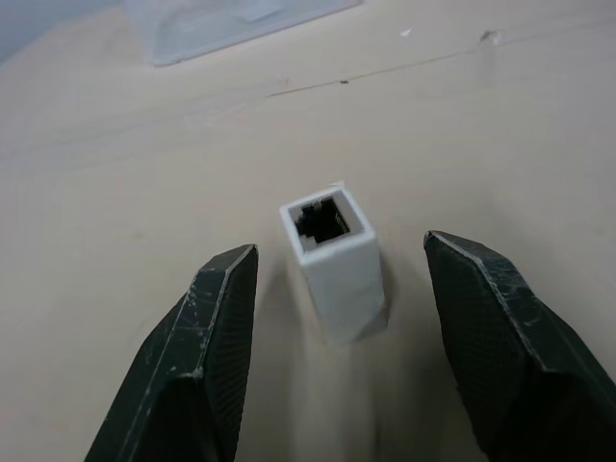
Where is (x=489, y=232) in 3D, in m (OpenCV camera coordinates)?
(0.054, 0.000, 0.112)

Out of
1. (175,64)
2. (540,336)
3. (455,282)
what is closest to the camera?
(540,336)

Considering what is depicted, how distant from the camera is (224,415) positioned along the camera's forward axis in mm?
65

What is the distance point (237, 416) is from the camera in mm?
73

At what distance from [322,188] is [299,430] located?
83 millimetres

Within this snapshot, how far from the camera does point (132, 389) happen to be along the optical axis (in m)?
0.057

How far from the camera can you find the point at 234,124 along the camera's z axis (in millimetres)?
199

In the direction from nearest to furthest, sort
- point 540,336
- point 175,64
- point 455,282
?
1. point 540,336
2. point 455,282
3. point 175,64

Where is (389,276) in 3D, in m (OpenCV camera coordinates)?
(0.024, 0.013, 0.111)

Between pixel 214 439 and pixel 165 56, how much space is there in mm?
298

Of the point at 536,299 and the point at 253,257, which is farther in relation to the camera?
the point at 253,257

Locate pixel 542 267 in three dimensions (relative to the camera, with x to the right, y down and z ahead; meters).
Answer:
(0.063, 0.009, 0.101)

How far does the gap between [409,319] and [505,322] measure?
0.040 m

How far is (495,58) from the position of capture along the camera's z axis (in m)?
0.186

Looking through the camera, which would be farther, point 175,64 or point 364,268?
point 175,64

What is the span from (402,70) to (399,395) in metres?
0.165

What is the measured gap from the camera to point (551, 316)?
2.47 inches

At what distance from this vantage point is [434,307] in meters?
0.102

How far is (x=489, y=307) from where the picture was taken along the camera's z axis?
0.222 feet

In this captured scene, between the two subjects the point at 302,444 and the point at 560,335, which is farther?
the point at 302,444

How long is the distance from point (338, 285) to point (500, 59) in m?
0.162

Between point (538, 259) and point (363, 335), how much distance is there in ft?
0.171

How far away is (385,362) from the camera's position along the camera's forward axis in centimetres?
9.6
